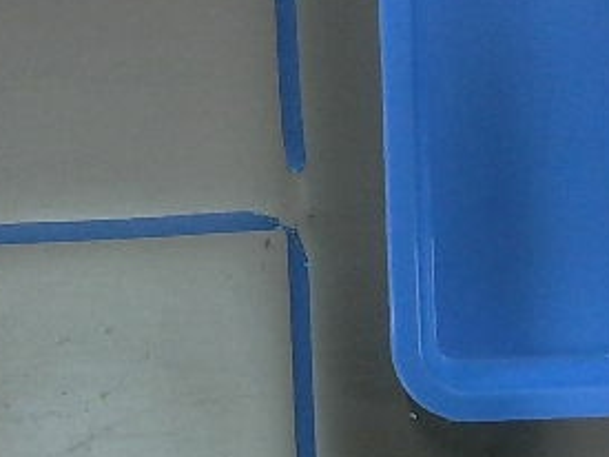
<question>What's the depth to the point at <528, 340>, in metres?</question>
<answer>About 0.512 metres</answer>
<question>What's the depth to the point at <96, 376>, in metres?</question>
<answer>About 0.508 metres</answer>
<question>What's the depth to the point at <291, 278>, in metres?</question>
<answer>About 0.509 metres</answer>
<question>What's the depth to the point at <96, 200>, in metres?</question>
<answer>About 0.505 metres</answer>
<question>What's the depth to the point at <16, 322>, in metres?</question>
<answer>About 0.506 metres</answer>
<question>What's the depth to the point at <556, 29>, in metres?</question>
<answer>About 0.508 metres</answer>
